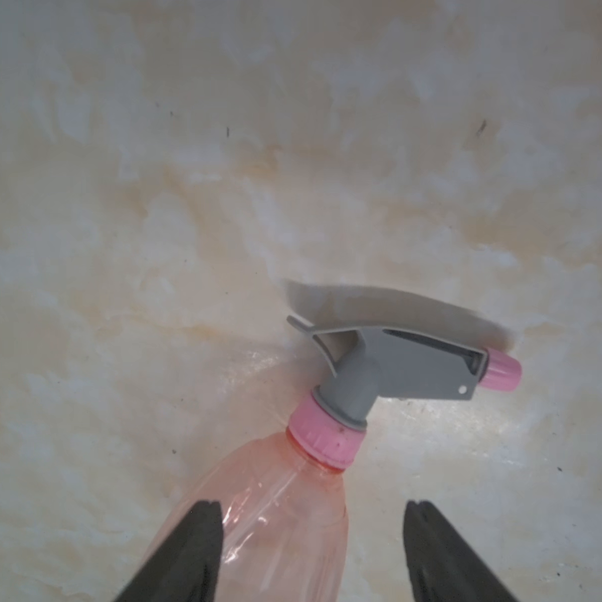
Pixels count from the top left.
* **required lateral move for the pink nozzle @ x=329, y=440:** Right
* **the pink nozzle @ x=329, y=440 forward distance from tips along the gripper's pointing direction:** 4 cm
